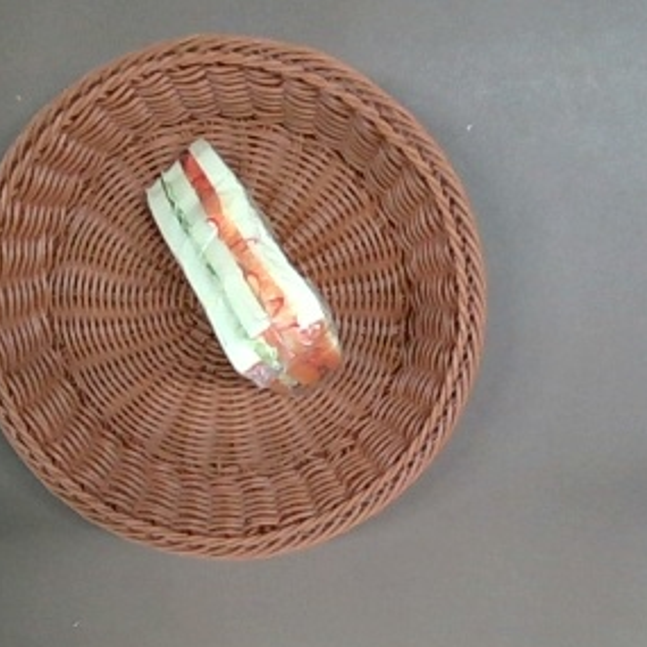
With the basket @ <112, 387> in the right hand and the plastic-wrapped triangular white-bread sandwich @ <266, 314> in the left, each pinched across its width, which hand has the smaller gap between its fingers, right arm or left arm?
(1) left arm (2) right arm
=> 1
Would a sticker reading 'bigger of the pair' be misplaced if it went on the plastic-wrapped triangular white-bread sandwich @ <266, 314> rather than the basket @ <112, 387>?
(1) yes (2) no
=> 1
